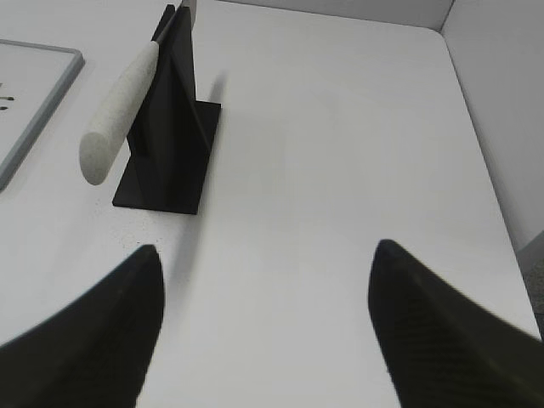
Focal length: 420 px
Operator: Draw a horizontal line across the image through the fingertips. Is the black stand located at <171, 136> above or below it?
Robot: In the image, the black stand located at <171, 136> is above the fingertips.
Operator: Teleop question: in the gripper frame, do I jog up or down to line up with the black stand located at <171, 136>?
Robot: To aim directly at the black stand located at <171, 136>, the end effector must shift, in its own frame, down.
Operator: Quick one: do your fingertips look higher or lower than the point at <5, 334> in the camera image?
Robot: The fingertips are higher in the camera image.
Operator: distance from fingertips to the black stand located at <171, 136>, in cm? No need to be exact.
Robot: The gap from the gripper tips to the black stand located at <171, 136> is around 29 centimeters.
